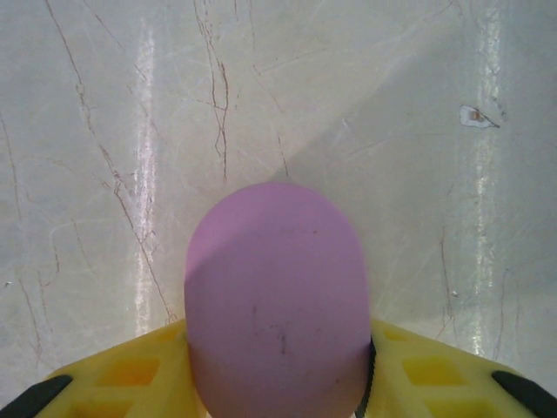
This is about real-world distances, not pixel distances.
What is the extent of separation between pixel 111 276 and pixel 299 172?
0.203ft

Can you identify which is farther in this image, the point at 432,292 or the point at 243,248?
the point at 432,292

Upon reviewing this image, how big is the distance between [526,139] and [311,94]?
0.202 ft

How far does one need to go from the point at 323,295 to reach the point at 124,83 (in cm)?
7.9

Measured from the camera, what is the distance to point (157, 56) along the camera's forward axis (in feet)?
0.312

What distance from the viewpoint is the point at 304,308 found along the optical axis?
0.073m

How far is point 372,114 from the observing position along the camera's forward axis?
3.75 inches

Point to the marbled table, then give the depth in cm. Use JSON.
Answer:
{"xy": [104, 131], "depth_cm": 9.6}

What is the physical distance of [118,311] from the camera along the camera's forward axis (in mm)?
99

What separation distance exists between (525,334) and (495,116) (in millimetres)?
63

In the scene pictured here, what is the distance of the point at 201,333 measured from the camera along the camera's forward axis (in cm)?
7.4

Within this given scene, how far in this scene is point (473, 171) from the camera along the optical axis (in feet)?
0.314

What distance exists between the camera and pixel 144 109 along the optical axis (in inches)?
3.78

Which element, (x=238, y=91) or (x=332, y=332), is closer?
(x=332, y=332)

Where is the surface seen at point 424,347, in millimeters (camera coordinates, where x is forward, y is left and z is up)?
(73, -32, -29)

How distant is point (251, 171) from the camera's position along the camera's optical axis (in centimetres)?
9.6

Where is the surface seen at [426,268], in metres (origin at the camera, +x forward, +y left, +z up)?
(0.097, -0.043, -0.017)
